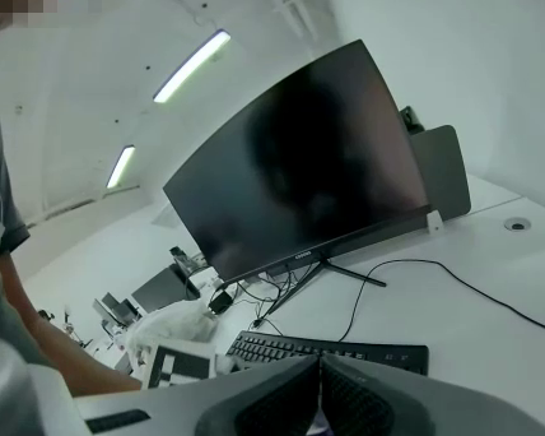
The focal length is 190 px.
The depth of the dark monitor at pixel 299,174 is 15.8 in.
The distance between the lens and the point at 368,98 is 12.0 in.
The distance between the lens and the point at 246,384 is 2.5 in.
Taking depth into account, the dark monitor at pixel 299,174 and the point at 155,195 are 182.0 in apart.
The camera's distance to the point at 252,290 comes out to 28.5 in.
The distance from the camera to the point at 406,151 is 11.9 in.
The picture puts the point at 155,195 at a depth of 165.1 in.
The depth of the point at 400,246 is 17.0 in.
